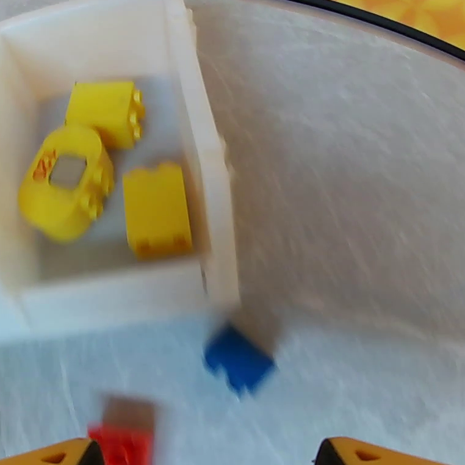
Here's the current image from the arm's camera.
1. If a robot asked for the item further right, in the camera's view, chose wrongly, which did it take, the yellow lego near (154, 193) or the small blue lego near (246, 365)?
The yellow lego
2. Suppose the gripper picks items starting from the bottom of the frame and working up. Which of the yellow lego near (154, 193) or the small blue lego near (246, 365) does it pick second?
The yellow lego
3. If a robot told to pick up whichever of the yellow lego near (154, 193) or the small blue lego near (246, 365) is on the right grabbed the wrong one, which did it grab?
The yellow lego
